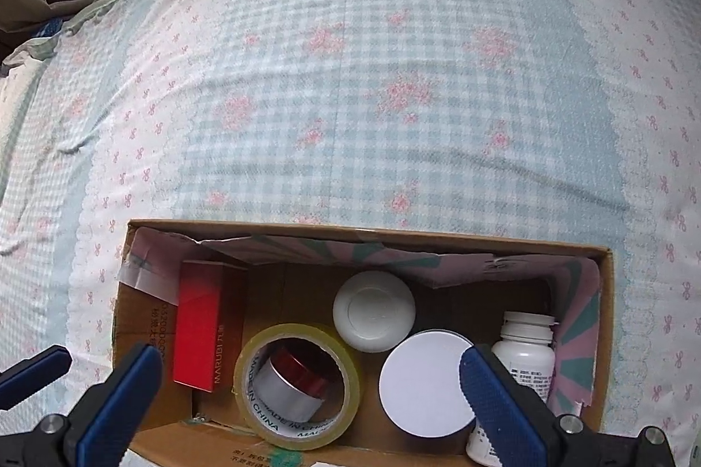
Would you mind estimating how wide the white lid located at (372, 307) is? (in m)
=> About 0.054 metres
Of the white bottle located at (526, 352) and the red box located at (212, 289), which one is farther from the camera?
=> The red box
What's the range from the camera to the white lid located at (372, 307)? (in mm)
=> About 223 millimetres
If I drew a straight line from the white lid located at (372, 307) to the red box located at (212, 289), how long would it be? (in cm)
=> About 12.5 centimetres
